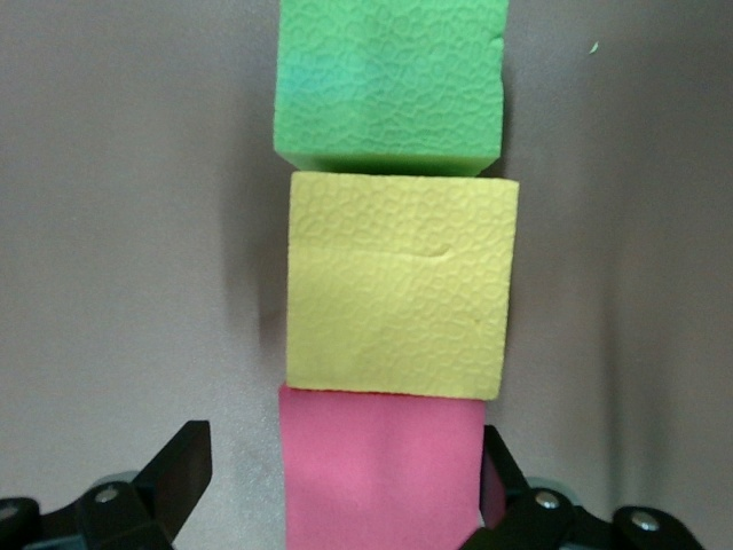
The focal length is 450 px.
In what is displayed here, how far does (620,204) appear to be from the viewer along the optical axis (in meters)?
0.173

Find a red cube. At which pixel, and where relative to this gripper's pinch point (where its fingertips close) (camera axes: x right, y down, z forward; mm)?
(378, 470), offset (13, -5, -30)

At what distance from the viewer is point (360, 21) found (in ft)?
0.371

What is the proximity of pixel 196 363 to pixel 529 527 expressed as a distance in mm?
143

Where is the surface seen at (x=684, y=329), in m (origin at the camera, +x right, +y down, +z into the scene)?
(0.129, 0.020, 0.180)

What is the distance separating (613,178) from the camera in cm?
17.2

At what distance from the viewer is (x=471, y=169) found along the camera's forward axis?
12.5cm

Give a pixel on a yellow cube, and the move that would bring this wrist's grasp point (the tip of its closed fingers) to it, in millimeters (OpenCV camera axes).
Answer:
[395, 285], offset (17, -61, -42)

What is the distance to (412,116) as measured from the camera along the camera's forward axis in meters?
0.116

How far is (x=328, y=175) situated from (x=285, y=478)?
3.61 inches

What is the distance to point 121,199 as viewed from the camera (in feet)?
0.583

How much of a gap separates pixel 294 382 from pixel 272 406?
7.2 centimetres

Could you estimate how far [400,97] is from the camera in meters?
0.116

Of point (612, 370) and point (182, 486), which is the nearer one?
point (182, 486)

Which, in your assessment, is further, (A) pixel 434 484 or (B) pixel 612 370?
(B) pixel 612 370

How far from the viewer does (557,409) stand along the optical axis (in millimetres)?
187

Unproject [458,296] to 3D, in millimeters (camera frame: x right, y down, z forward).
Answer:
(25, 5, 123)

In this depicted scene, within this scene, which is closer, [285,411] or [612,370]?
[285,411]

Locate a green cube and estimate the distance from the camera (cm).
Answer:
(389, 83), 11.5 cm

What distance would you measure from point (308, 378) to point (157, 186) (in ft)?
0.353
